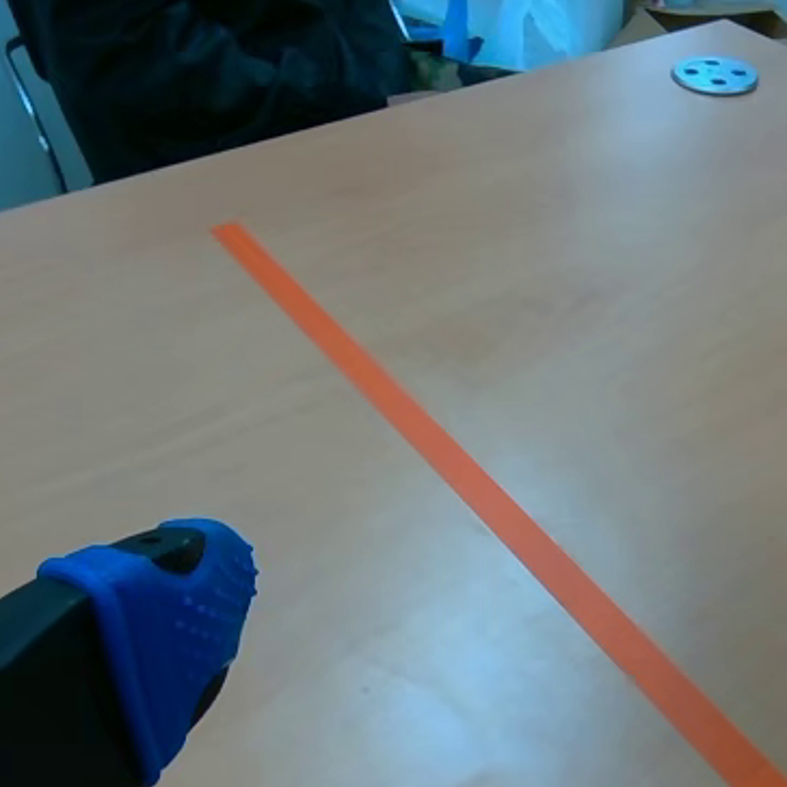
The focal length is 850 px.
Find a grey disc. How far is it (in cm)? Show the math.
Position in the image: (710, 74)
Endpoints: (673, 75), (755, 75)
Size in pixels = 755 - 673 = 82 px
Actual size ≈ 7.4 cm
Distance = focal length × actual size / size in pixels = 850 × 7.4 / 82 = 76.7 cm
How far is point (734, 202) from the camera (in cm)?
60.6
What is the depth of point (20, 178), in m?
0.975
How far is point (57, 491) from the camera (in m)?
0.404
